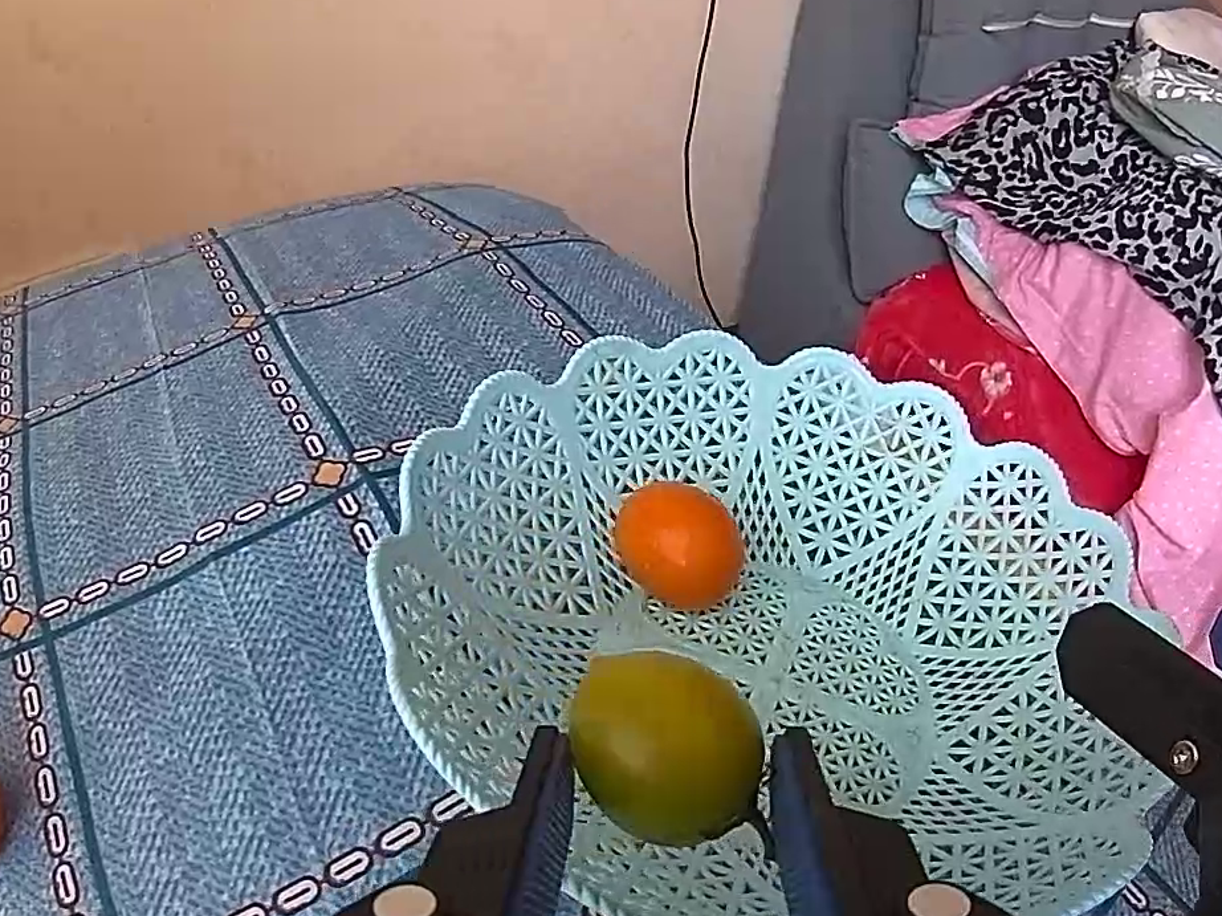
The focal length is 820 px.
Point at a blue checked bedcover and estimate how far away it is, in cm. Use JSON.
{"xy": [66, 538], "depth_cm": 23.7}
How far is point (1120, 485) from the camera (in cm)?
108.3
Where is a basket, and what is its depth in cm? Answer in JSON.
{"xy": [913, 574], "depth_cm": 27.1}
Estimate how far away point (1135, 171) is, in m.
1.046
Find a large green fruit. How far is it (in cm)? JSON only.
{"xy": [663, 736], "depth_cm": 11.1}
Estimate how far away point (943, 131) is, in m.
1.231
